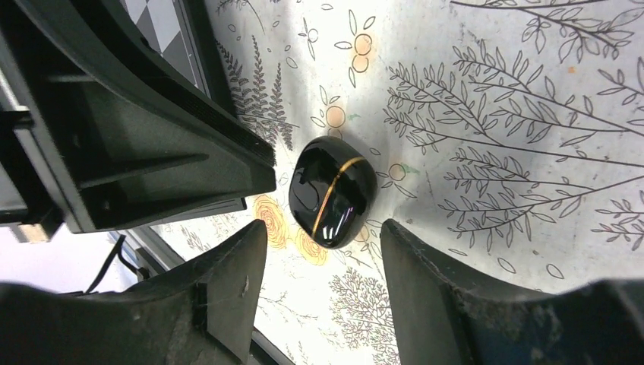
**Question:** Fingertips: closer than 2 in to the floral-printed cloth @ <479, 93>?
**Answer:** Nope

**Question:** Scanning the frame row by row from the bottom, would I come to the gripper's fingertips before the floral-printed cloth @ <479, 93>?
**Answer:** Yep.

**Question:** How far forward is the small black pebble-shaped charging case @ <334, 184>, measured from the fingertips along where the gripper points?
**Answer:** 1.2 cm along the approach axis.

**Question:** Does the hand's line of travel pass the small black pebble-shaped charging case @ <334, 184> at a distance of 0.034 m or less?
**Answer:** Yep

